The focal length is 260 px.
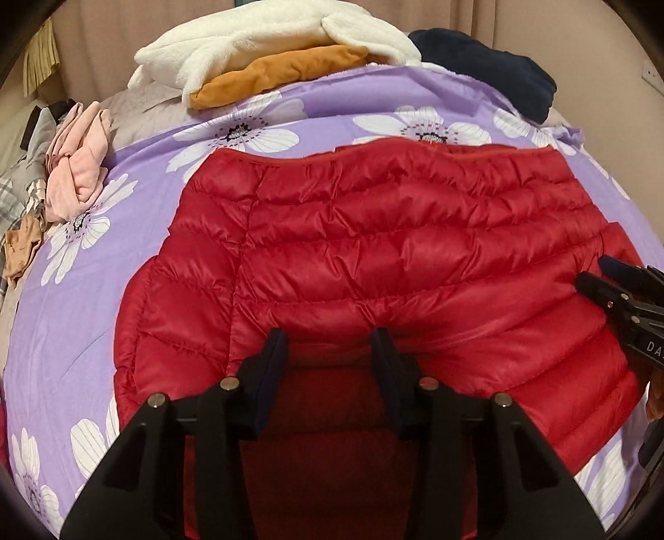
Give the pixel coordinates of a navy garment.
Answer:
(498, 71)

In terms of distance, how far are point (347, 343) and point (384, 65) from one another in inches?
17.22

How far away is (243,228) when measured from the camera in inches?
5.45

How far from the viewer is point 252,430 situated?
0.198 ft

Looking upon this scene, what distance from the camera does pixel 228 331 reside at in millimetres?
111

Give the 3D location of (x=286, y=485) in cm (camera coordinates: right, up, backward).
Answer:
(-1.8, -8.2, -7.1)

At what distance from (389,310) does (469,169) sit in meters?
0.10

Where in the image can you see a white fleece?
[257,46]

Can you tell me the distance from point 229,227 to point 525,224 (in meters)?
0.17

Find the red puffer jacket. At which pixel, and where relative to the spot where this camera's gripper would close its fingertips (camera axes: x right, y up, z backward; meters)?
[394,258], offset (0.028, 0.041, 0.020)

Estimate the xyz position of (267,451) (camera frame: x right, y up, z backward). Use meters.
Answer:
(-0.026, -0.072, -0.082)

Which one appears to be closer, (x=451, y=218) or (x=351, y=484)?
(x=351, y=484)

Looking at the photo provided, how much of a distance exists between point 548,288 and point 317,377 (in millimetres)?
129

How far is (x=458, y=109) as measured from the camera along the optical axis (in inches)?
14.13

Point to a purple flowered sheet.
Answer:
[83, 305]

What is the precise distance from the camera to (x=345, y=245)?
121mm

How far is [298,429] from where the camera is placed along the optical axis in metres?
0.09

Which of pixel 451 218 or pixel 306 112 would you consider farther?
pixel 306 112

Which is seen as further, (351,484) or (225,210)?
(225,210)

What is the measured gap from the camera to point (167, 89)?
0.34m

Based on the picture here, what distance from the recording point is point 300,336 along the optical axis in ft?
0.37
